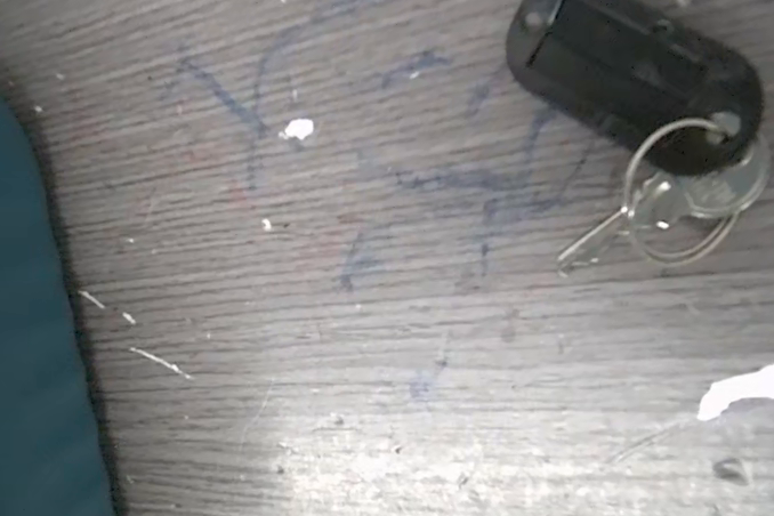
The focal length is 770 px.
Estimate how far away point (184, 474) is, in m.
0.226
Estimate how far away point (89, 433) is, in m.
0.219
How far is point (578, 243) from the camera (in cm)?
15.9
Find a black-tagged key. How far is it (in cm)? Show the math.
Position in the image: (603, 54)
Endpoints: (518, 6), (751, 141)
Size in pixels = √((751 - 518)² + (141 - 6)²) = 269 px
Physical size ≈ 4.9 cm
Distance from the camera = focal length · physical size / size in pixels = 770 · 4.9 / 269 = 14.0 cm
